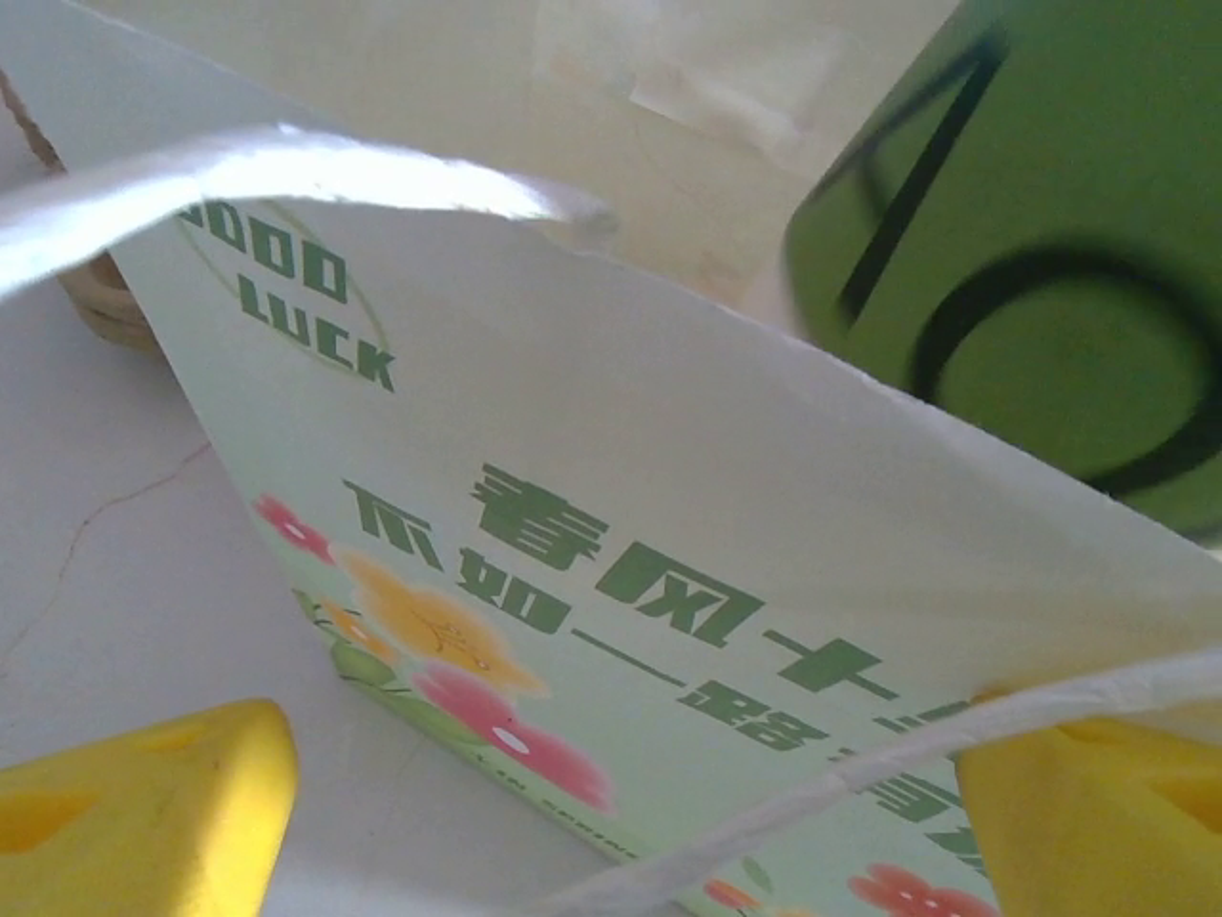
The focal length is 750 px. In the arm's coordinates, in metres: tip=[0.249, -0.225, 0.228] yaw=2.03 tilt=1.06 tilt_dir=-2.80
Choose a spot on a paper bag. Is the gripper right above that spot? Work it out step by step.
Paper bag: at (646, 554)
Where the gripper would land: (507, 889)
Error right in the picture ≈ 0.003 m
Error up in the picture ≈ 0.024 m
Picture right, in the arm's axes = (cos(yaw), sin(yaw)) = (cos(2.03), sin(2.03)) = (-0.443, 0.896)
Picture up, in the arm's axes = (-sin(yaw), cos(yaw)) = (-0.896, -0.443)
Move = error right · picture right + error up · picture up = 0.003 · (-0.443, 0.896) + 0.024 · (-0.896, -0.443) = (-0.023, -0.008) m
New position = tip + move = (0.249, -0.225) + (-0.023, -0.008) = (0.226, -0.233) m
Distance to move = √((-0.023)² + (-0.008)²) = 0.024 m
Lined up (within 0.02 m)? 0.024 ≥ 0.02, so no
